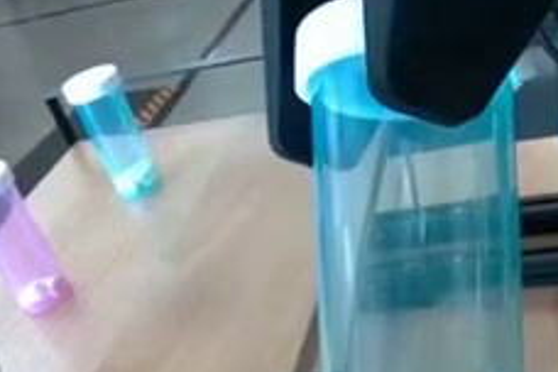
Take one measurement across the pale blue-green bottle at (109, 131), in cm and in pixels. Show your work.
Physical size ~ 6.4 cm
Endpoints: (85, 72), (137, 197)
Size in pixels = sqrt((137 - 85)**2 + (197 - 72)**2) = 135 px
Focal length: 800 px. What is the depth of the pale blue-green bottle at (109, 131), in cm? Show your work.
Depth = focal length * physical size / size in pixels = 800 * 6.4 / 135 = 37.9 cm
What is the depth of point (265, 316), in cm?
29.1
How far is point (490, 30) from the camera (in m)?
0.08
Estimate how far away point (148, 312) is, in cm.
31.2
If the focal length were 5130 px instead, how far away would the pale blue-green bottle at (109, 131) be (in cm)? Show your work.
Depth = focal length * physical size / size in pixels = 5130 * 6.4 / 135 = 243.2 cm
